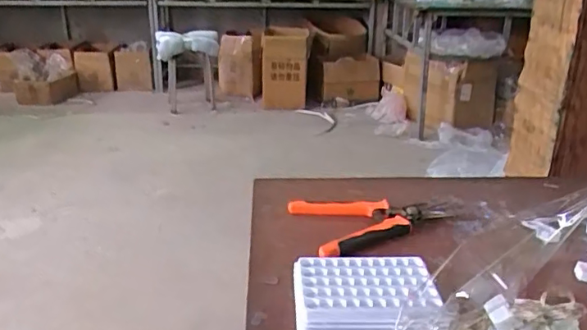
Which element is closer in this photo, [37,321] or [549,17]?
[549,17]

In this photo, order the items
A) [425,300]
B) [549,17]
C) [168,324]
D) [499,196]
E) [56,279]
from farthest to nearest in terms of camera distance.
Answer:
[56,279], [168,324], [549,17], [499,196], [425,300]

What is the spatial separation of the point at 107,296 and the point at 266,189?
1137 mm

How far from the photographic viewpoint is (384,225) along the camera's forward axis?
25.18 inches

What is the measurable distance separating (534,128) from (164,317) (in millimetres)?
1172

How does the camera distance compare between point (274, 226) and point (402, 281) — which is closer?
point (402, 281)

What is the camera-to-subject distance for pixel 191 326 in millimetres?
1559

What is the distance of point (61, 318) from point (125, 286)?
20.3cm

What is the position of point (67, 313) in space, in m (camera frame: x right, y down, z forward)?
(-0.682, 0.450, 1.654)

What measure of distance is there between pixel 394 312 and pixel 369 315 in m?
0.021

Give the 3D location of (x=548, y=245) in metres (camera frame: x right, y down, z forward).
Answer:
(0.305, 0.097, 0.657)

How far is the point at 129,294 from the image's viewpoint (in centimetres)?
169.8

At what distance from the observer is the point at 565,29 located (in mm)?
1275

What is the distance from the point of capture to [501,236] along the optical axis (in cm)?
68.7

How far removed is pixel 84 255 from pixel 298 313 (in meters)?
1.651

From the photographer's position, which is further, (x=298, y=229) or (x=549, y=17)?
(x=549, y=17)

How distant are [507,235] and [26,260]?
1.787 m

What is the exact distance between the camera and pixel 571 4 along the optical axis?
1244 mm

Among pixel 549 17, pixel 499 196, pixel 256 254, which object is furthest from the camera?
pixel 549 17

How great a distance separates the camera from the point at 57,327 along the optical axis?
63.66 inches

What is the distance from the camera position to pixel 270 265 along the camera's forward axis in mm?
595

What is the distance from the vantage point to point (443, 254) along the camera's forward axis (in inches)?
26.28

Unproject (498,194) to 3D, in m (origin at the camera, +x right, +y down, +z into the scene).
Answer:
(0.295, 0.043, 0.787)
